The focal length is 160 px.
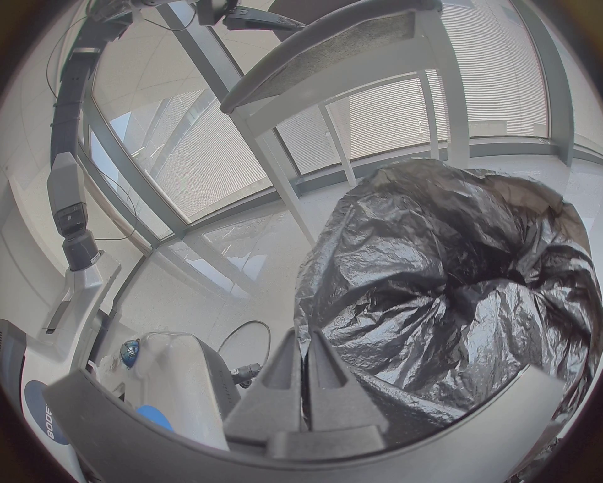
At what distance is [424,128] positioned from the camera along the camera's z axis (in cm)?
49.1

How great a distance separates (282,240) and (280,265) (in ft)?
0.417

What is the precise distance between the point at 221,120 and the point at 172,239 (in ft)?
5.269

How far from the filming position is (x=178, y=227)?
1407 mm

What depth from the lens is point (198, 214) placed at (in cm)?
128.0

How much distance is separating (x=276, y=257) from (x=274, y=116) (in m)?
0.440

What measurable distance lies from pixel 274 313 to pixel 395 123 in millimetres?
821

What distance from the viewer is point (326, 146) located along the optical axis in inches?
27.57

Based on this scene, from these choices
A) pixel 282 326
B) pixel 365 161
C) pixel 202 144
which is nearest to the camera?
pixel 282 326

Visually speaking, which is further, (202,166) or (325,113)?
(202,166)

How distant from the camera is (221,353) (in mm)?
393

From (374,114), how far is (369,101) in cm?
5.9

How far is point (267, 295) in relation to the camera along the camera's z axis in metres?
0.472

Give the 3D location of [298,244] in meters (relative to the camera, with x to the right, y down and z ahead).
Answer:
(-0.008, 0.010, 0.566)

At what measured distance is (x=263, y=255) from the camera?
0.623 metres

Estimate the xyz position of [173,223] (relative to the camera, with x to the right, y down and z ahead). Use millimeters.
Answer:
(-1283, -187, 1368)

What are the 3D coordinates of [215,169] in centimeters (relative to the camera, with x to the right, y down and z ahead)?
(-55.0, -46.0, 91.8)

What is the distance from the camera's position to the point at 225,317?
19.14 inches

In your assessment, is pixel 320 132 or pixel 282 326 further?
pixel 320 132

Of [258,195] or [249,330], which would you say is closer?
[249,330]

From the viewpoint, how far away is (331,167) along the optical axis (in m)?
0.739

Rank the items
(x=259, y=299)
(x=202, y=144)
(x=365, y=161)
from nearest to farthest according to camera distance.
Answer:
(x=259, y=299) → (x=365, y=161) → (x=202, y=144)

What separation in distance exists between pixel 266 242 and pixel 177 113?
951 millimetres
